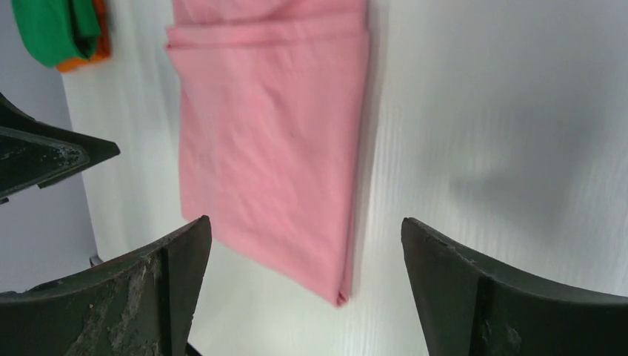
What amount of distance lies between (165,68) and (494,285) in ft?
1.189

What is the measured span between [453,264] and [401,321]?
0.424 ft

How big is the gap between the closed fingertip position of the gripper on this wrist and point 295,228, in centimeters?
10.6

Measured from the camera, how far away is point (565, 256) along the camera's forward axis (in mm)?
141

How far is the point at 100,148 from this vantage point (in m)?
0.313

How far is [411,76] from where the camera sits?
17.1 cm

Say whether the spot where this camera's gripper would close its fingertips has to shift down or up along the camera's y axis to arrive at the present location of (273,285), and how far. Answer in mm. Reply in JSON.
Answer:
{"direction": "down", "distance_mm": 74}

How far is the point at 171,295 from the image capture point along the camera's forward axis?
10.6 cm

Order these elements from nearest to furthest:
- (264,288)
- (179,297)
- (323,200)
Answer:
1. (179,297)
2. (323,200)
3. (264,288)

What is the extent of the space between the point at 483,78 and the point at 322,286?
0.176 meters

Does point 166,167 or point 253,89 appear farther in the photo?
point 166,167

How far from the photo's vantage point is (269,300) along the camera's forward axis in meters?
0.297

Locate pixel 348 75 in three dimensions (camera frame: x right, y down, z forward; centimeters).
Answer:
(2.1, -6.4, 19.5)

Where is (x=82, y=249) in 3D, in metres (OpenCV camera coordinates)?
(-0.543, 0.162, 0.741)

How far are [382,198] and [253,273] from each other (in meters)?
0.167

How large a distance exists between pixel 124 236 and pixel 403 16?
1.842ft

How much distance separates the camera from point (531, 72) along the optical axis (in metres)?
0.137

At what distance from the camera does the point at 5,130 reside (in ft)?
0.703

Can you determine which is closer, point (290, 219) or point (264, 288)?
point (290, 219)

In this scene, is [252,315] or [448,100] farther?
[252,315]

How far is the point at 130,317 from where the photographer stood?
0.082m

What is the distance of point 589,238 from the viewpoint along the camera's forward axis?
135 mm

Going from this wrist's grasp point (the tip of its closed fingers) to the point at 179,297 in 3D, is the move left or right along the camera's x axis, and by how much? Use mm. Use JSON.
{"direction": "left", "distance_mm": 44}

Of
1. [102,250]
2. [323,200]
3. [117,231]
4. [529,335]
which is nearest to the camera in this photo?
[529,335]

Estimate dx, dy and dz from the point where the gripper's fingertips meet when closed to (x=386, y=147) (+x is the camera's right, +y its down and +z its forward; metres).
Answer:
(0.046, -0.040, 0.040)

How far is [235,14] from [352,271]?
217 millimetres

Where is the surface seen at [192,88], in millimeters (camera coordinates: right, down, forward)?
(-120, -90, 312)
